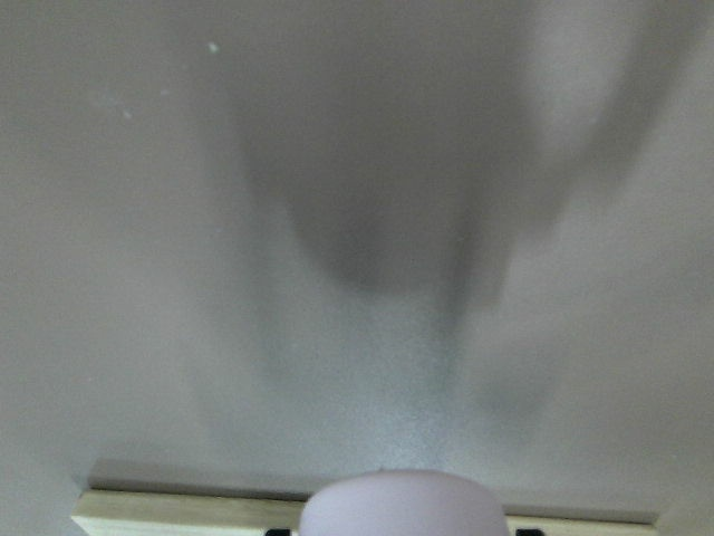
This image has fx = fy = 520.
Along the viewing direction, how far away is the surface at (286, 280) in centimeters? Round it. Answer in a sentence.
The image puts the surface at (286, 280) at a depth of 18 cm.

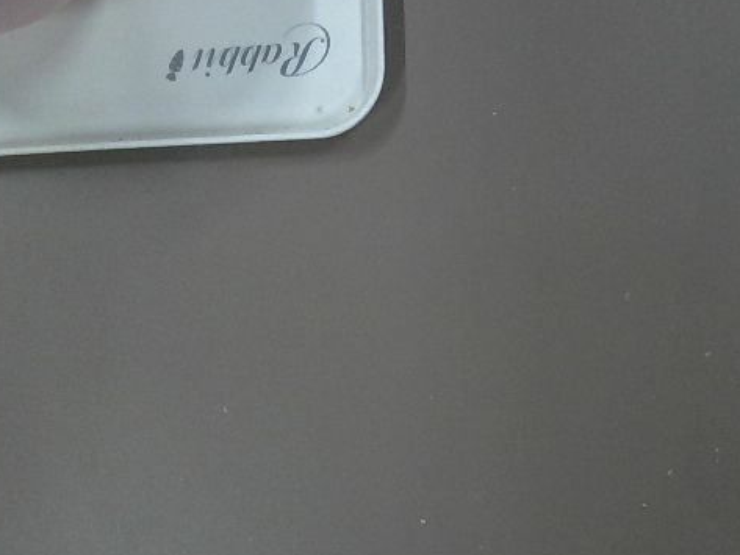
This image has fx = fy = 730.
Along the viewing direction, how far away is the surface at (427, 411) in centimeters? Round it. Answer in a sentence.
The image puts the surface at (427, 411) at a depth of 36 cm.

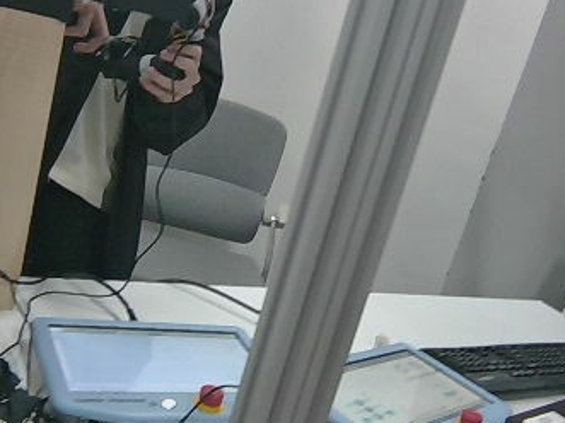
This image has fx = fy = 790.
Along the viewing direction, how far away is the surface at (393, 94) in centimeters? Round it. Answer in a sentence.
The image puts the surface at (393, 94) at a depth of 48 cm.

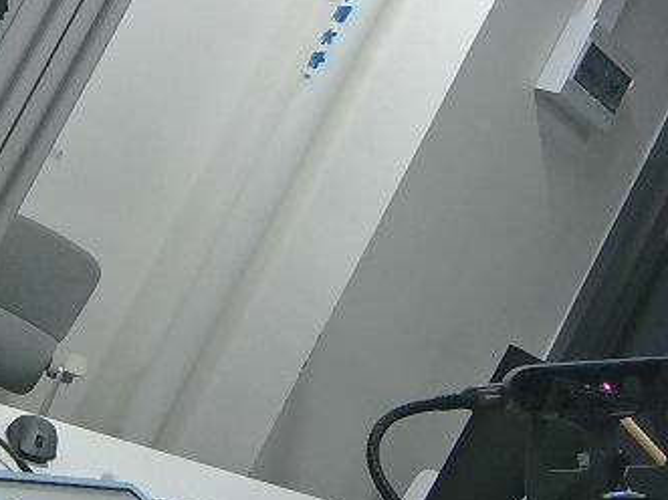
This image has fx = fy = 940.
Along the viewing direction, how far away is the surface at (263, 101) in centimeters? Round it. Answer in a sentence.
The image puts the surface at (263, 101) at a depth of 293 cm.

